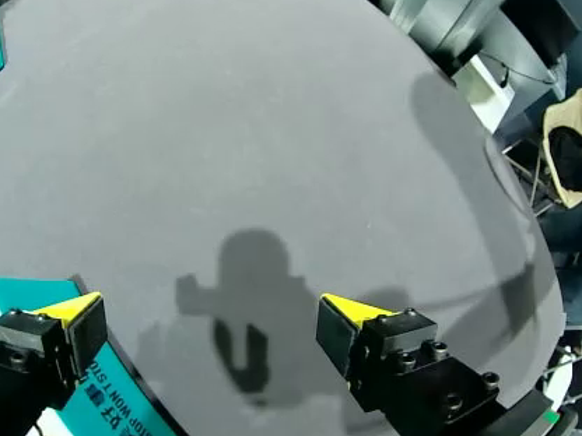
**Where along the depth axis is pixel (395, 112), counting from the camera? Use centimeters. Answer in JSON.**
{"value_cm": 37.4}

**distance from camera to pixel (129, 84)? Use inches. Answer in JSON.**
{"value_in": 12.1}

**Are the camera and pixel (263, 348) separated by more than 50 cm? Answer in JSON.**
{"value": false}

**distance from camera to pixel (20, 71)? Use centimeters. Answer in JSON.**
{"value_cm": 27.1}

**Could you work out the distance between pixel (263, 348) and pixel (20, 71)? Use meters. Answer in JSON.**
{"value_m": 0.530}

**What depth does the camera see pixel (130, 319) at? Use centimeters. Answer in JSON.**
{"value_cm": 26.0}

